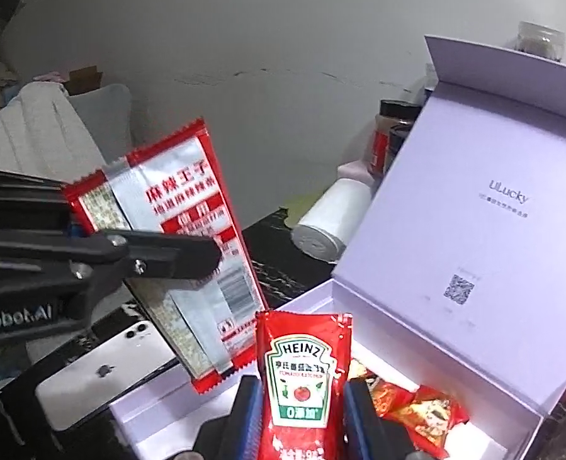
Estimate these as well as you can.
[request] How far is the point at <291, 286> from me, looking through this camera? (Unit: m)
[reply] Approx. 0.443 m.
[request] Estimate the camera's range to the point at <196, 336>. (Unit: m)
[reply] Approx. 0.187 m.
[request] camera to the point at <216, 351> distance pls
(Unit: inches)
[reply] Approx. 7.7 in.
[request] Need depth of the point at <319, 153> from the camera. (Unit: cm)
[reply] Approx. 71.3 cm.
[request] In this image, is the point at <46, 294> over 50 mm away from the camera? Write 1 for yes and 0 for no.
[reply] 1
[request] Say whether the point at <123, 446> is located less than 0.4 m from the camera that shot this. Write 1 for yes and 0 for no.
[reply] 1
